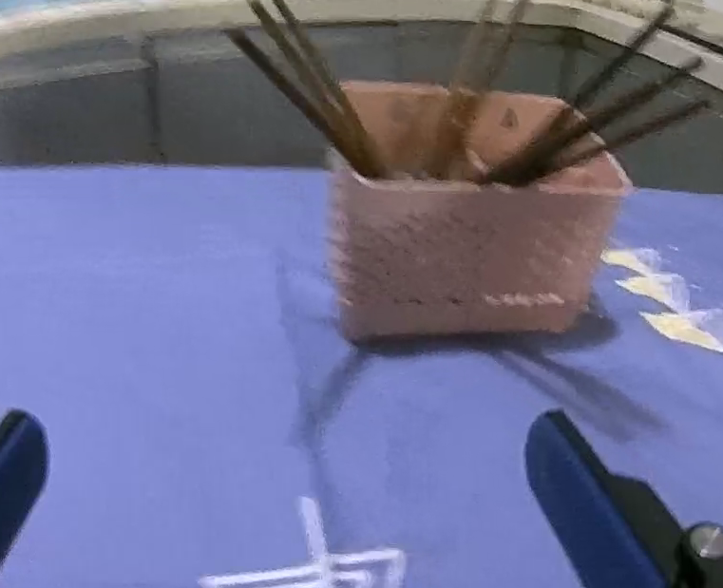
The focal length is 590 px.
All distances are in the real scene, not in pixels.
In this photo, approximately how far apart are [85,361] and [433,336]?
19.9 cm

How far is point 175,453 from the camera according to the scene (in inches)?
10.21

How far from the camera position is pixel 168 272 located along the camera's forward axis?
1.209ft

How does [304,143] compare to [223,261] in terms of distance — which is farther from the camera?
[304,143]

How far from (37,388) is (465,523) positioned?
0.227 m

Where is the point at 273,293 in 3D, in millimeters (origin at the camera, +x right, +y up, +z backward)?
(-55, 1, -362)

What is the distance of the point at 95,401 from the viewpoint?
27.5 cm

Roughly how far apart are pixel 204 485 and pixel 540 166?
218 mm

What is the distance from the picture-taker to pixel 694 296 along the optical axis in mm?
406

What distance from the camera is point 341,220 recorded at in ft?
1.022

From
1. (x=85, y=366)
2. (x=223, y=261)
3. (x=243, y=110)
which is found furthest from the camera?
(x=243, y=110)

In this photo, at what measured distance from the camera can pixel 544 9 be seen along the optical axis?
0.905 meters

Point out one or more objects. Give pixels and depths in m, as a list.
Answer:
- blue tablecloth (134, 328): 0.322 m
- pink perforated basket (471, 242): 0.300 m

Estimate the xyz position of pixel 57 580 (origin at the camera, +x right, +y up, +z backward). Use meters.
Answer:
(-0.121, -0.122, -0.198)

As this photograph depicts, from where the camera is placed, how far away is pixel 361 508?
250 mm

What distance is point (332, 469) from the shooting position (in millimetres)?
264

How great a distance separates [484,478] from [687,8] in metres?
1.328

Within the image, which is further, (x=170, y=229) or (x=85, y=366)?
(x=170, y=229)
